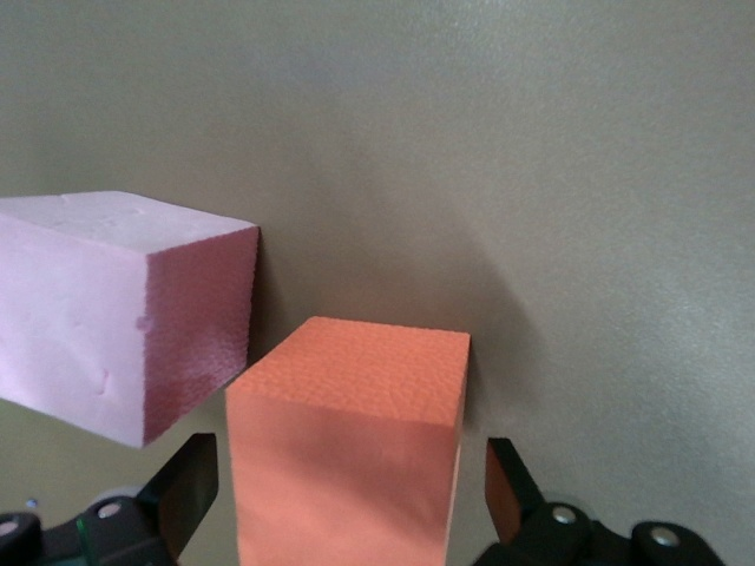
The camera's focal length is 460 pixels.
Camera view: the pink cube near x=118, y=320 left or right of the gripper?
Left.
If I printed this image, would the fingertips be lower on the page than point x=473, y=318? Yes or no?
Yes.
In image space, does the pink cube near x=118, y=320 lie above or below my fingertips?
Above.
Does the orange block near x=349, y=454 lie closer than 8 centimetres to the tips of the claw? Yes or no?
Yes.
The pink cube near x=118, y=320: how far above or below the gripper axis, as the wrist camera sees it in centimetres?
5.8 centimetres up.
